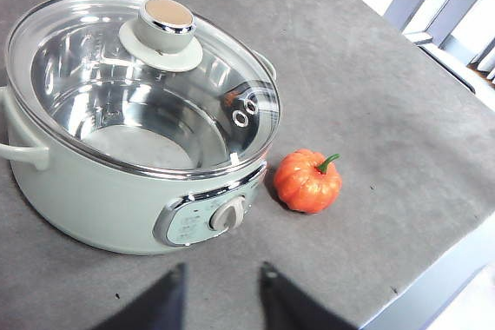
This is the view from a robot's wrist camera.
<question>To increase the gap between the green stem located at 322,168 and the knob located at 227,217 by moving only the green stem located at 322,168, do I sweep it left or right in the image?</question>
<answer>right</answer>
<question>Which direction should the knob located at 227,217 be nudged, right or left, to bring it sideways toward the lid located at 96,84 in the picture?</question>
<answer>left</answer>
<question>After rotating the picture half a turn, is the lid located at 96,84 on the left or right of the pumpkin located at 306,180?</question>
<answer>right</answer>
<question>Ranking the objects by how close they appear to the image's bottom edge, closest first, does the pumpkin located at 306,180 rank above the lid located at 96,84?</question>
<answer>yes</answer>
<question>In a largest-first ranking, would it be wrong to place the pot located at 142,112 ahead of the pumpkin located at 306,180?</question>
<answer>no</answer>
<question>With 12 o'clock as straight ahead, which is closer to the direction of the pot located at 142,112 for a viewer at the camera looking where it looks: 3 o'clock or 9 o'clock?</question>
<answer>9 o'clock</answer>
